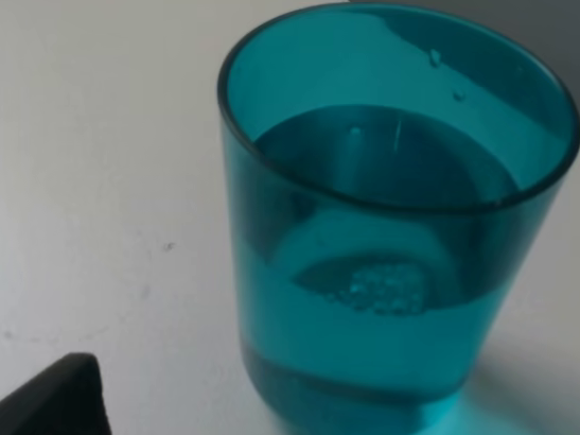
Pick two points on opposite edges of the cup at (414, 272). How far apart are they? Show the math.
Real size ~ 11.1 cm
Edges: (389, 6), (429, 425)
Size in the image = sqrt((429 - 389)**2 + (425 - 6)**2) = 421 px
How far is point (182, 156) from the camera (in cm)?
25.1
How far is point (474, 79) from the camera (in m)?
0.150
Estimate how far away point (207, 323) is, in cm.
19.8
